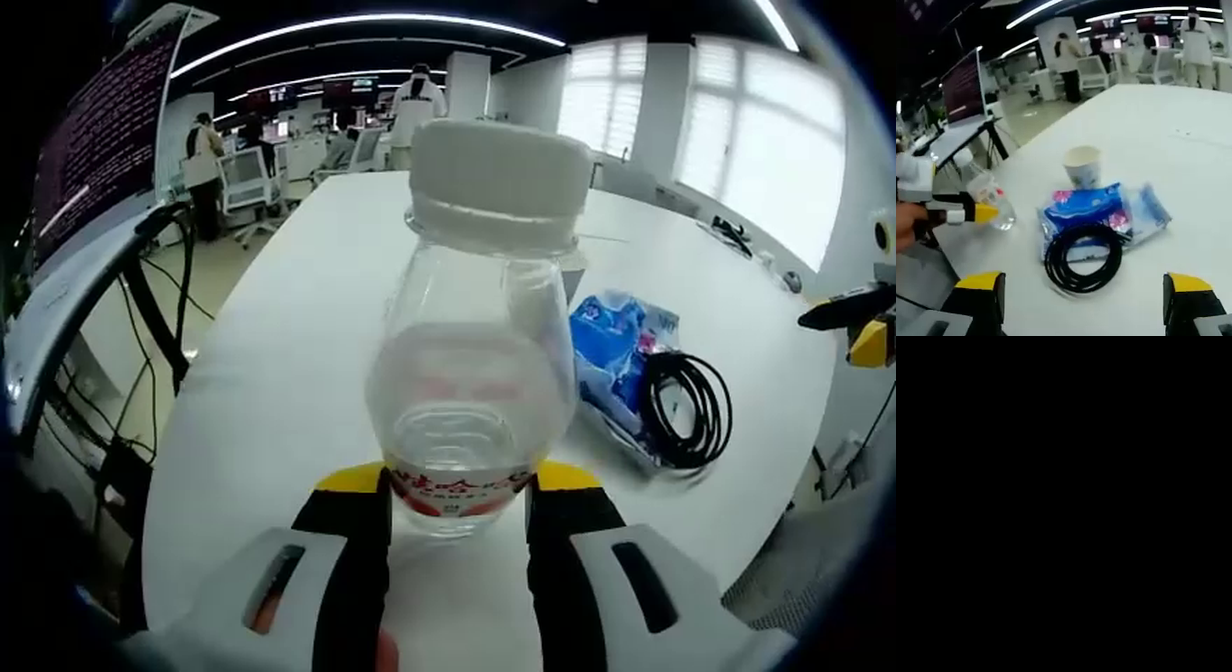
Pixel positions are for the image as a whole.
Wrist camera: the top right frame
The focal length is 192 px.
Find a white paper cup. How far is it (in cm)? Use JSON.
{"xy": [1082, 166], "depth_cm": 32.5}
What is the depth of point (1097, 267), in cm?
25.9
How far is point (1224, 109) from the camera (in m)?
0.56
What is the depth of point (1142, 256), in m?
0.26
